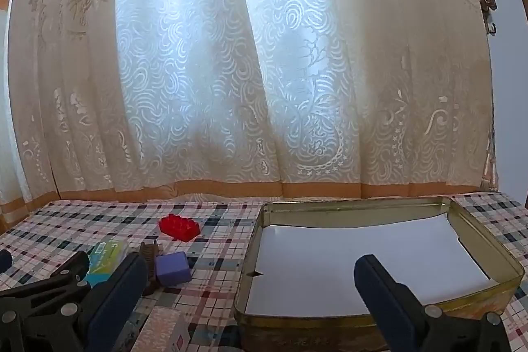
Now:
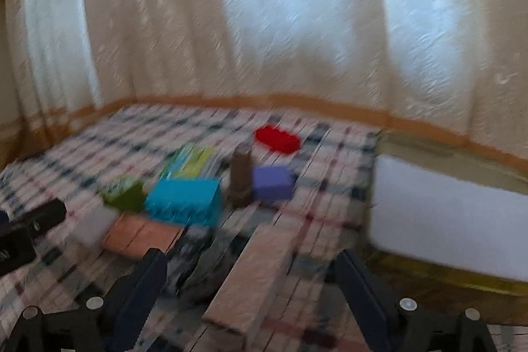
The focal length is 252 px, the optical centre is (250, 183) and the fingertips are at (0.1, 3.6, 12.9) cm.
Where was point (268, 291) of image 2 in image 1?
out of view
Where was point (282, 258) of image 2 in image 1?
[173, 331]
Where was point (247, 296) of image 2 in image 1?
out of view
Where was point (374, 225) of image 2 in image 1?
[251, 294]
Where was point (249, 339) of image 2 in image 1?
out of view
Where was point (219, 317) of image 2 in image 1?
out of view
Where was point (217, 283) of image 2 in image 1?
out of view
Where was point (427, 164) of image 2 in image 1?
[316, 222]
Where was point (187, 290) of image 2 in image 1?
out of view
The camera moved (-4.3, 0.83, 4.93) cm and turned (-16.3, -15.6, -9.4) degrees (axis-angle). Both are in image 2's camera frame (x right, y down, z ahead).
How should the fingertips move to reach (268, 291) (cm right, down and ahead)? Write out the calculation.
Match in image 1: out of view, so can't triangulate
Depth by eye ≈ 12.7 cm
Right of the camera ≈ 1.0 cm
Down from the camera ≈ 5.8 cm
From the fingertips = (right, down, depth) - fingertips = (1.0, 5.8, 12.7) - (0.1, 3.6, 12.9) = (0.9, 2.2, -0.2) cm
Between the fingers? no
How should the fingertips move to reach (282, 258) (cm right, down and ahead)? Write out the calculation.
Match in image 1: (173, 331)
Lens distortion: too large to triangulate
Depth by eye ≈ 14.4 cm
Right of the camera = (x - centre x) × depth / focal length = (282 - 250) × 14.4 / 252 = 1.8 cm
Down from the camera = (y - centre y) × depth / focal length = (258 - 183) × 14.4 / 252 = 4.3 cm
From the fingertips = (right, down, depth) - fingertips = (1.8, 4.3, 14.4) - (0.1, 3.6, 12.9) = (1.7, 0.7, 1.5) cm
Between the fingers? maybe
